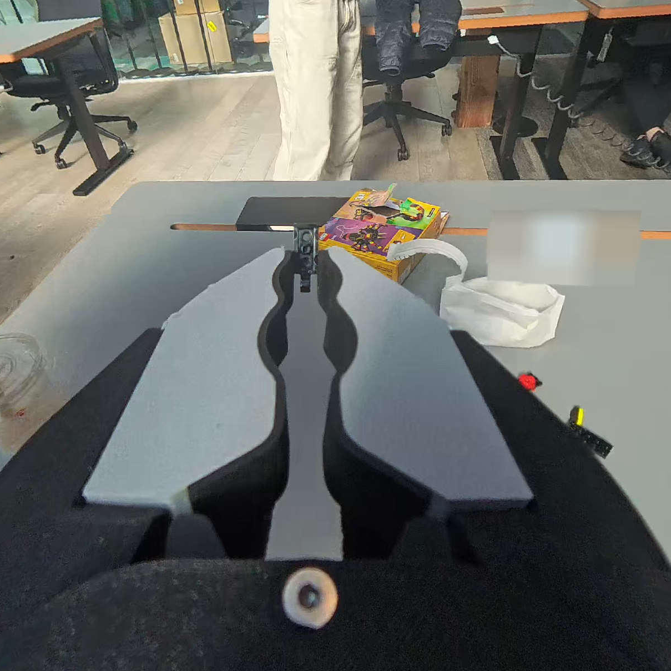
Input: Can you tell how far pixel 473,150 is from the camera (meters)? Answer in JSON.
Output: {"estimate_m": 2.40}
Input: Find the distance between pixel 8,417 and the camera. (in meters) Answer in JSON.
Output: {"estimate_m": 0.38}
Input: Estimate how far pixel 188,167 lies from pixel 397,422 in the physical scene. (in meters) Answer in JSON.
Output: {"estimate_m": 2.78}
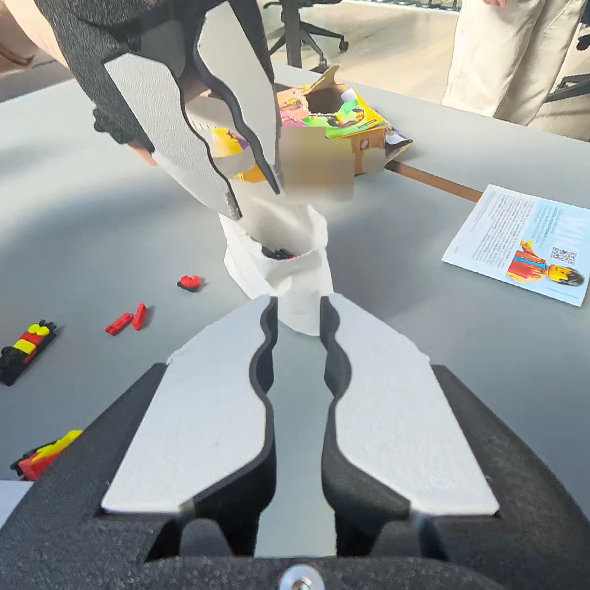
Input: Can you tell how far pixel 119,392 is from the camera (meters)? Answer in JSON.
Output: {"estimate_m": 0.26}
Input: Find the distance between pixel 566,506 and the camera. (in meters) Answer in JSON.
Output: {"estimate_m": 0.06}
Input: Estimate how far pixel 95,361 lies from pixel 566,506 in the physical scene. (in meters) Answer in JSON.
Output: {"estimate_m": 0.29}
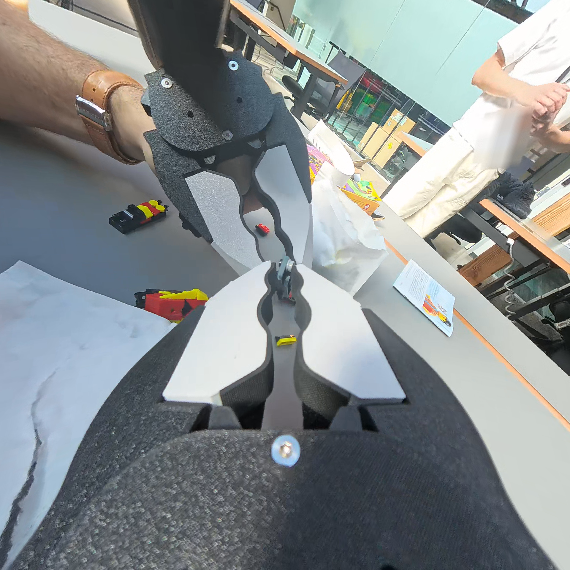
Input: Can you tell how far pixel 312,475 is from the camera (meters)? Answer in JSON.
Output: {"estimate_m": 0.05}
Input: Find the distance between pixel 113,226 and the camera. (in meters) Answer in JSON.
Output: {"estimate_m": 0.21}
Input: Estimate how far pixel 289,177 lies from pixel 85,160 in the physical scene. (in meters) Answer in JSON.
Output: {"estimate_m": 0.23}
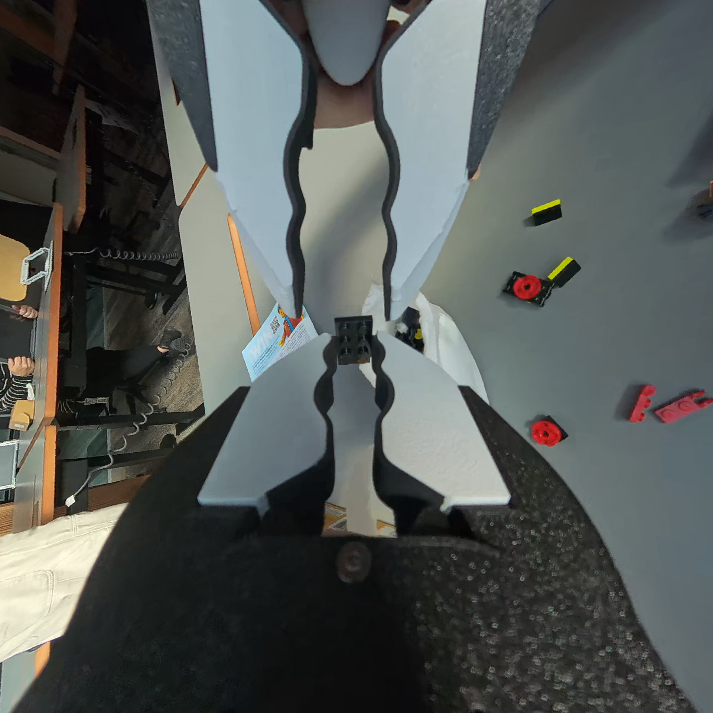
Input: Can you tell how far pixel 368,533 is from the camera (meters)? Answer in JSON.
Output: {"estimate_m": 0.26}
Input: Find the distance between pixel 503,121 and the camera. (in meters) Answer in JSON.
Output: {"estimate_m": 0.23}
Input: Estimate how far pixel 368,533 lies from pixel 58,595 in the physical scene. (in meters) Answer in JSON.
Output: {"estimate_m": 1.10}
